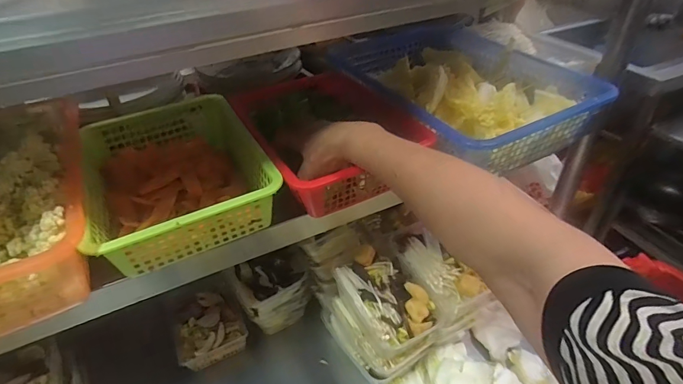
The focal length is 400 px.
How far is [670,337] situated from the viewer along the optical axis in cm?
20.7

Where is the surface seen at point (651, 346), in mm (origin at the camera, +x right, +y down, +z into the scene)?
(162, 81, 208)

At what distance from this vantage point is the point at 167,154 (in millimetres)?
546

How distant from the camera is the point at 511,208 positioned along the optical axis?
0.302 m

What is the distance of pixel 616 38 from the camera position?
62.3 cm

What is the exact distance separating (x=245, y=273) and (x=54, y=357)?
11.08 inches

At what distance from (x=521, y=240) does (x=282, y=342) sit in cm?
56.3

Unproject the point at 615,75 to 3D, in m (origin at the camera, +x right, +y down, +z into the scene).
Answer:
(0.471, -0.201, 0.683)

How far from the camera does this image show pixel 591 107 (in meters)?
0.513

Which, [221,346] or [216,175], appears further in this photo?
[221,346]

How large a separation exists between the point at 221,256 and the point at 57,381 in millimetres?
352

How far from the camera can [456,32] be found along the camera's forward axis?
0.765m

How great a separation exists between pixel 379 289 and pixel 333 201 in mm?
198

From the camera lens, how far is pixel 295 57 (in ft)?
2.595

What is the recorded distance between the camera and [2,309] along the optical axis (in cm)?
35.0

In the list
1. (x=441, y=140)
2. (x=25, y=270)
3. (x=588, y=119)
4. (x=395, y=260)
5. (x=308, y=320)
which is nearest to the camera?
(x=25, y=270)

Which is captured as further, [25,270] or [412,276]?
[412,276]

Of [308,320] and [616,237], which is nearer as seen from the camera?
[308,320]

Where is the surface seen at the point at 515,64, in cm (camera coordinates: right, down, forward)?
(28.3, -20.8, 64.4)

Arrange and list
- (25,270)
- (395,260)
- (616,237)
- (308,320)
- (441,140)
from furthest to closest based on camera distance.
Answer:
(616,237)
(308,320)
(395,260)
(441,140)
(25,270)

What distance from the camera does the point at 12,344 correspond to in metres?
0.742

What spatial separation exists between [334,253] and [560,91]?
1.418ft

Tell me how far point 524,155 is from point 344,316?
36.0 cm
